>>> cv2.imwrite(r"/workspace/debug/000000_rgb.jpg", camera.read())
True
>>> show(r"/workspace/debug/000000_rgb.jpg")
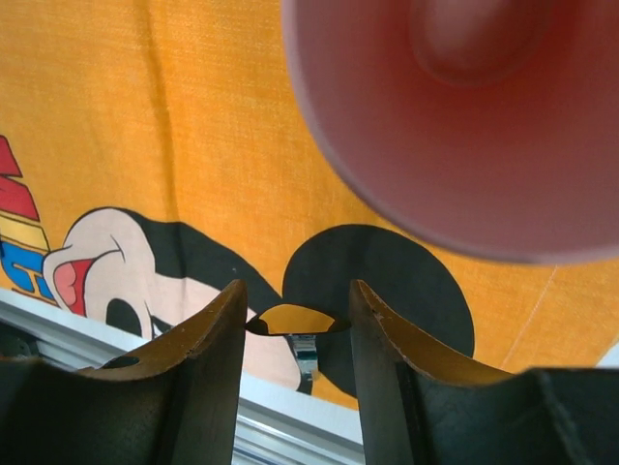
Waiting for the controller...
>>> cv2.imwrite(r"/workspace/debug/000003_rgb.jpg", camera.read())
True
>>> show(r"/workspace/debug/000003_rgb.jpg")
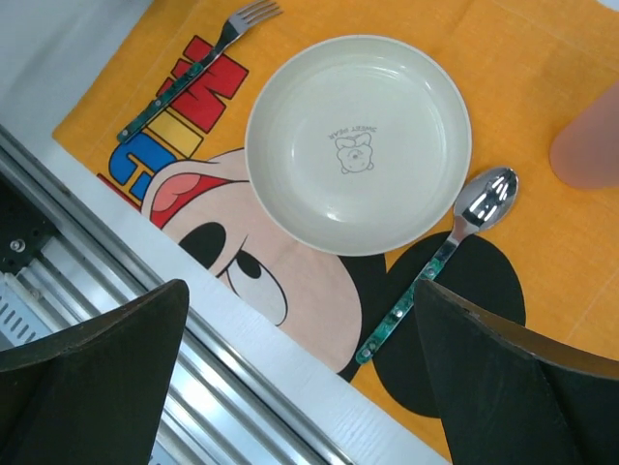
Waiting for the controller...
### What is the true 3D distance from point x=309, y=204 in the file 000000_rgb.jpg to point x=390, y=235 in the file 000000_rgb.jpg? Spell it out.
five centimetres

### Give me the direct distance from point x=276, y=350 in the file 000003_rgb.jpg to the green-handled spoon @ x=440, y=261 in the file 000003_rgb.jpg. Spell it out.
seventeen centimetres

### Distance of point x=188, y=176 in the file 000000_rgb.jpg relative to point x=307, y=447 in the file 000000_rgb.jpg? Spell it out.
thirty centimetres

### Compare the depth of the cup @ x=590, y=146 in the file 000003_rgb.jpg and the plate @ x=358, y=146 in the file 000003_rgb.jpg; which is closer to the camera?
the cup

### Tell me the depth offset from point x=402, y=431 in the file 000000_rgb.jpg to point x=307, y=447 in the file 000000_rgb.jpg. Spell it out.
thirty-one centimetres

